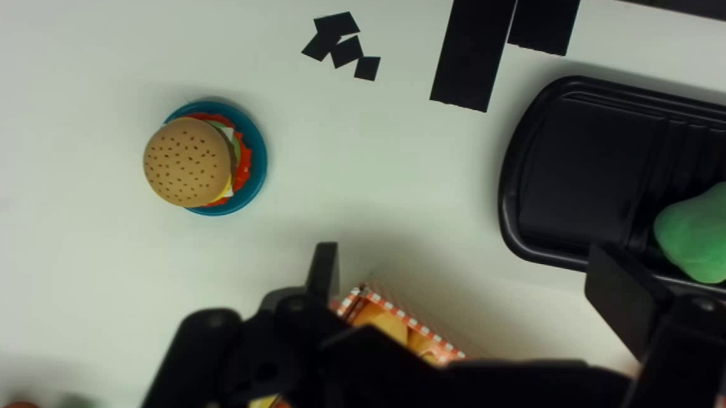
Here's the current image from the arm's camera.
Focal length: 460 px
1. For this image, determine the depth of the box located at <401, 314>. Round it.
0.33m
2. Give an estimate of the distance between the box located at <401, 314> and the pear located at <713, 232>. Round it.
0.25m
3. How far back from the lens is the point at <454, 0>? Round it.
0.38m
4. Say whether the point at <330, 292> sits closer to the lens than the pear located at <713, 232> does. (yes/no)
yes
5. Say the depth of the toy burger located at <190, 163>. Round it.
0.35m
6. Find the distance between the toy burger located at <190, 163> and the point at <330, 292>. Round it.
0.26m
